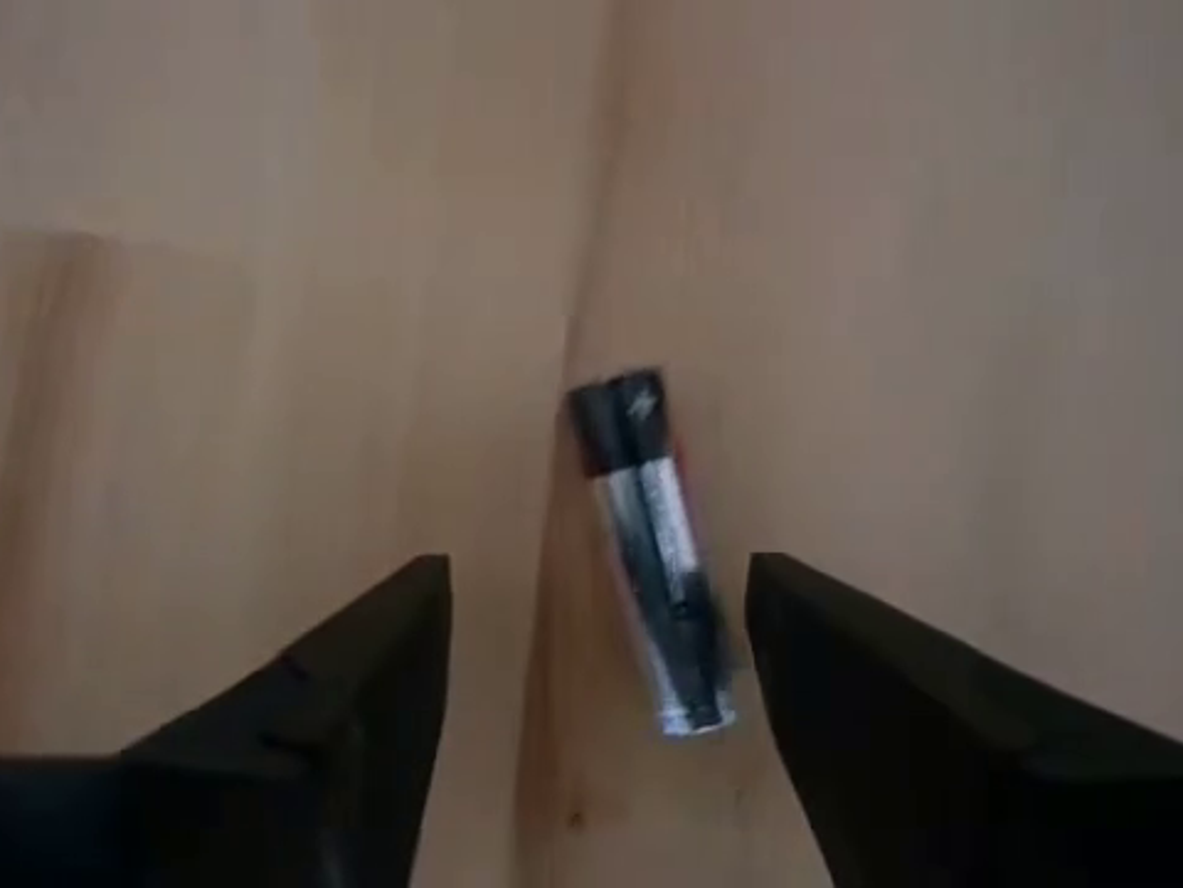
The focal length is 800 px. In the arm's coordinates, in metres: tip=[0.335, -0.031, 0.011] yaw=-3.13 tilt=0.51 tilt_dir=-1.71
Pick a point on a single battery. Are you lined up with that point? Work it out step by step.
Single battery: pixel (656, 548)
Where the gripper would land: (579, 589)
Offset right in the picture ≈ 0.011 m
Offset up in the picture ≈ 0.007 m
Picture right, in the arm's axes = (cos(yaw), sin(yaw)) = (cos(-3.13), sin(-3.13)) = (-1.000, -0.012)
Picture up, in the arm's axes = (-sin(yaw), cos(yaw)) = (0.012, -1.000)
Move = offset right × picture right + offset up × picture up = 0.011 × (-1.000, -0.012) + 0.007 × (0.012, -1.000) = (-0.011, -0.007) m
New position = tip + move = (0.335, -0.031) + (-0.011, -0.007) = (0.324, -0.038) m
Length of the move = √((-0.011)² + (-0.007)²) = 0.013 m
Lined up (within 0.02 m)? 0.013 < 0.02, so yes
